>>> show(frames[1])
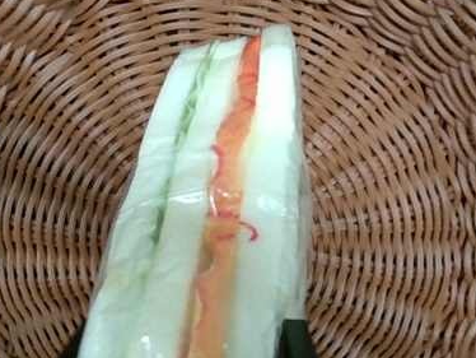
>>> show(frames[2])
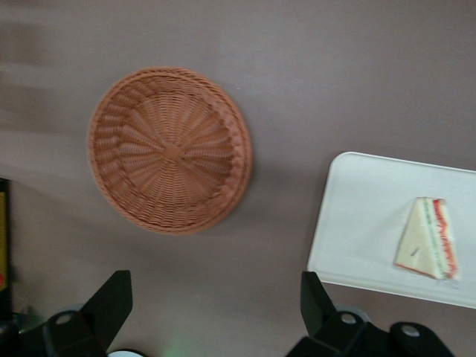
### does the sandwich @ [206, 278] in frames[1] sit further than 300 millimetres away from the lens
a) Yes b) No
b

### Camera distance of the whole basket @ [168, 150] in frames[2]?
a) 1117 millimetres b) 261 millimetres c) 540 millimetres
c

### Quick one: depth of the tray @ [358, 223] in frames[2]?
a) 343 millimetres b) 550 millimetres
b

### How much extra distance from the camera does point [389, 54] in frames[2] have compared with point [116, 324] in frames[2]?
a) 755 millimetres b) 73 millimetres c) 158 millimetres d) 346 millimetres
d

